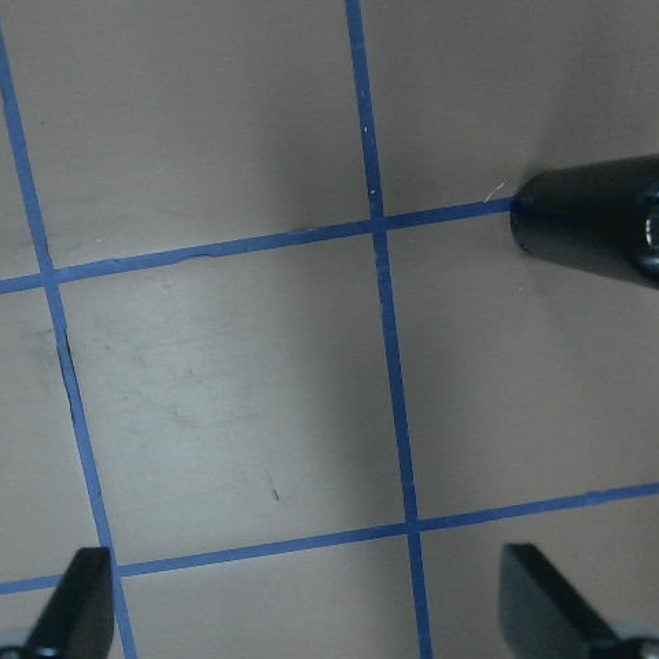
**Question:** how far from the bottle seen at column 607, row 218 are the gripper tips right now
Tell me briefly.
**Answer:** The bottle seen at column 607, row 218 is 27.0 centimeters away.

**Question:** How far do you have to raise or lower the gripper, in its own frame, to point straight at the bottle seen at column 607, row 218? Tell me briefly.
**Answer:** Shift 9.8 centimeters up.

